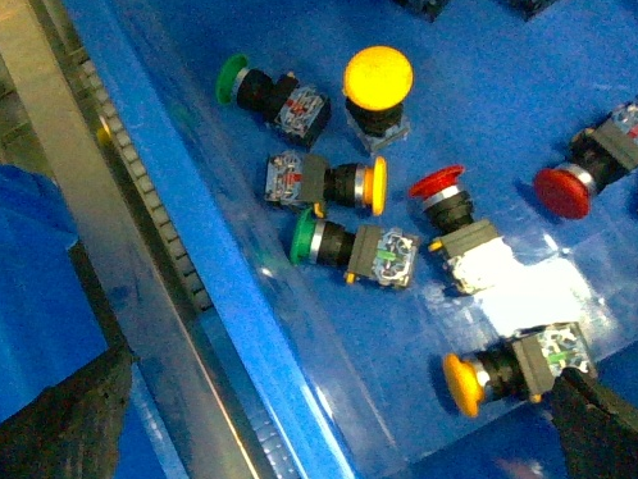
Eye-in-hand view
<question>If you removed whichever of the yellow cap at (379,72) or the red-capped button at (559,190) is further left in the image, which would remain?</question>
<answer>The red-capped button.</answer>
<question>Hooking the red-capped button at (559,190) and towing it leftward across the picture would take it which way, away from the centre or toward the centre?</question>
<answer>Toward the centre.</answer>
